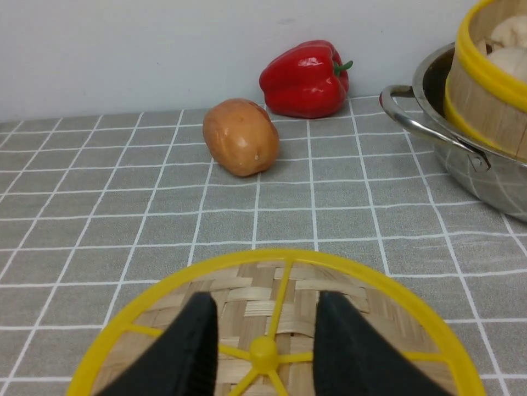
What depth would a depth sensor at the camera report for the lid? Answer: 30.0 centimeters.
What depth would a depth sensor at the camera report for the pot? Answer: 31.8 centimeters.
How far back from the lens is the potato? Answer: 38.3 centimeters.
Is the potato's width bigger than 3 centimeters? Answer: Yep.
